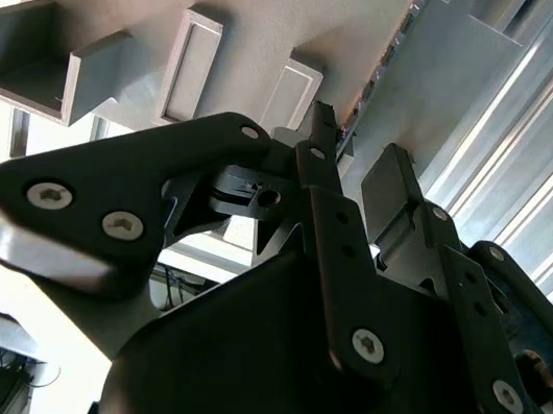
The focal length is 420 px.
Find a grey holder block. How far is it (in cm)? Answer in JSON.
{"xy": [200, 34], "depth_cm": 17.7}
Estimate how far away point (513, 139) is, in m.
0.22
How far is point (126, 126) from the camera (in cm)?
21.2
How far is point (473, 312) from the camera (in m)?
0.09
